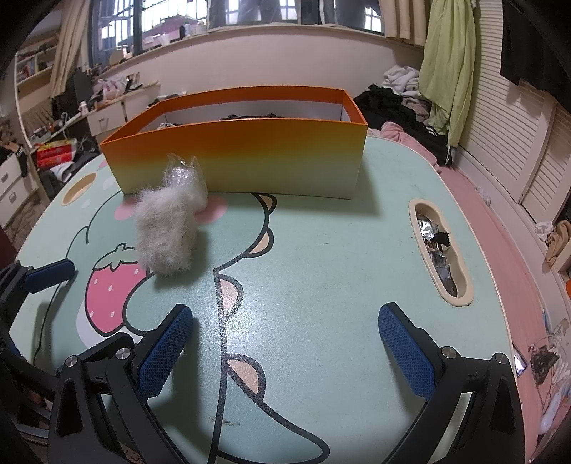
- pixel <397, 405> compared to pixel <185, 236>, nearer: Pixel <397, 405>
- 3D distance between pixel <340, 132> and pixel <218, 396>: 223 millimeters
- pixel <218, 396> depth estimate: 115 millimeters
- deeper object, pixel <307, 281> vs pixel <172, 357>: Pixel <307, 281>
